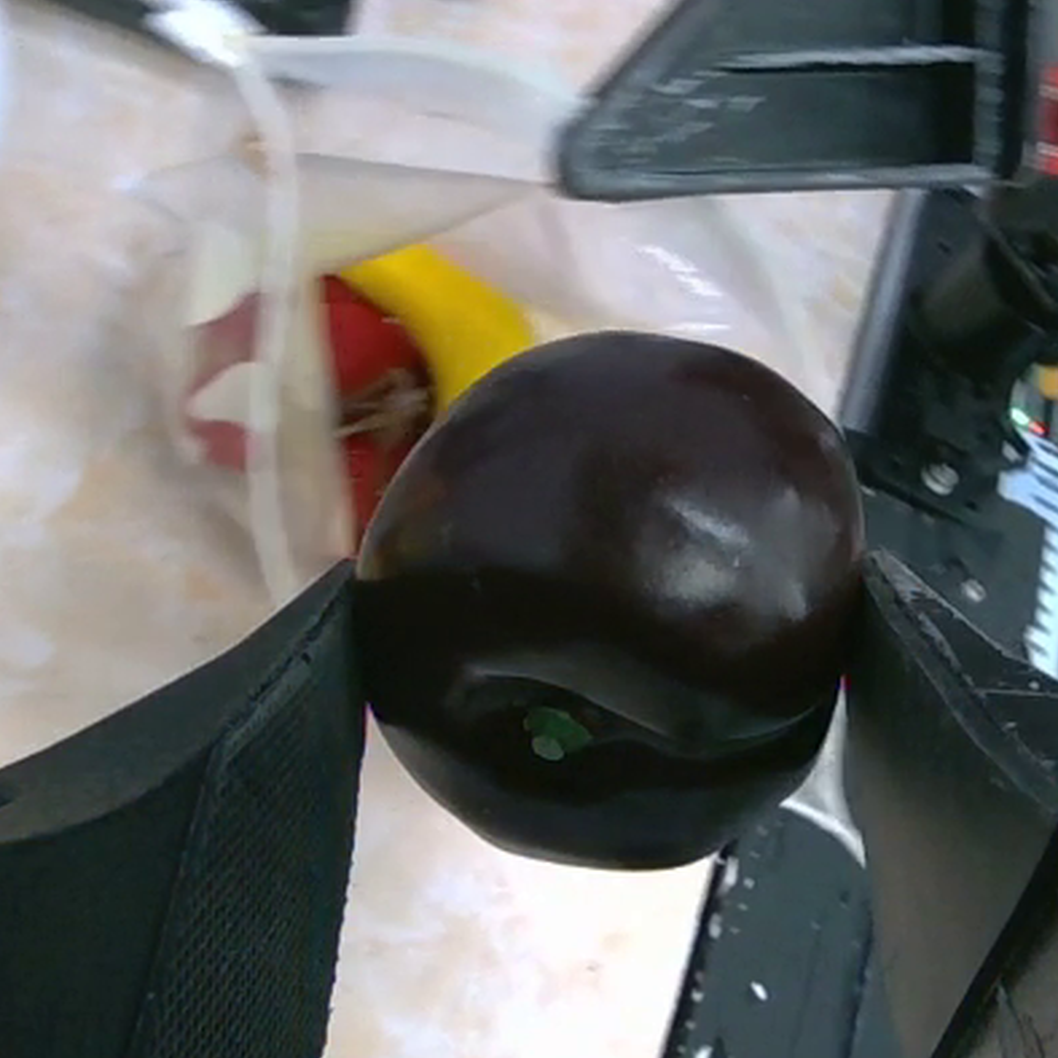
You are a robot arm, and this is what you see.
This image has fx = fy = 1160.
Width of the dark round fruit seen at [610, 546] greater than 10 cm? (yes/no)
No.
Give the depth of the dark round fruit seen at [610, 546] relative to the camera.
4.7 in.
